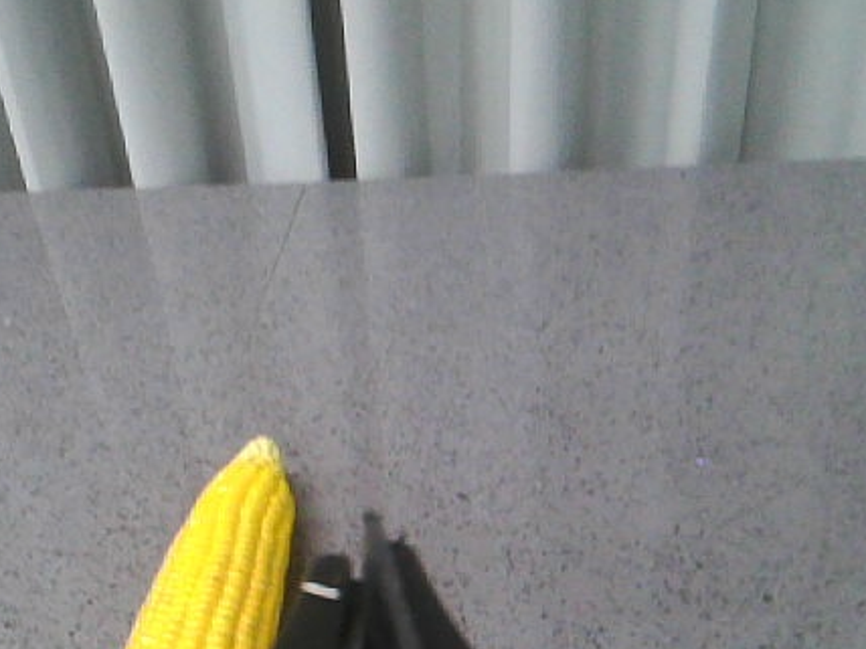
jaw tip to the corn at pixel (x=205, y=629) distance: 9 in
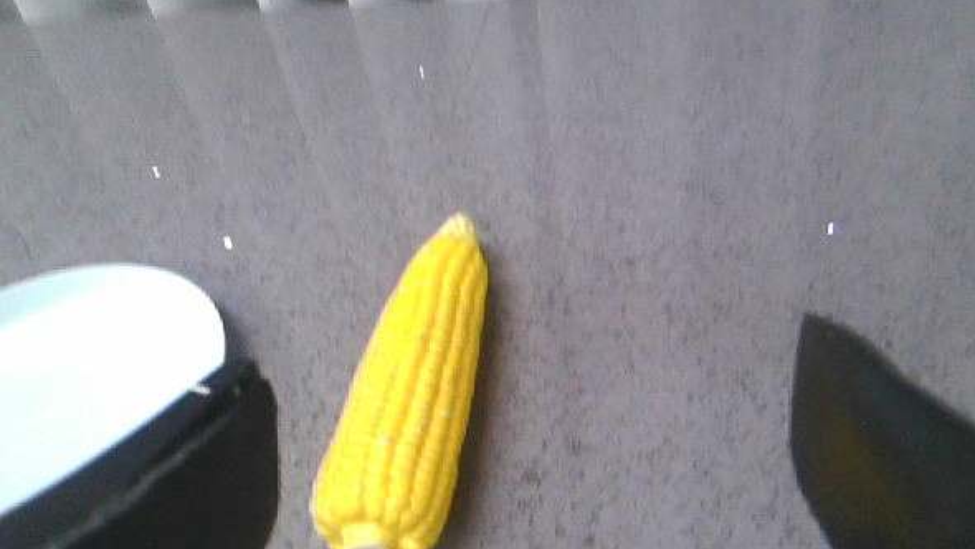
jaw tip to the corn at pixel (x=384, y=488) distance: 7 in
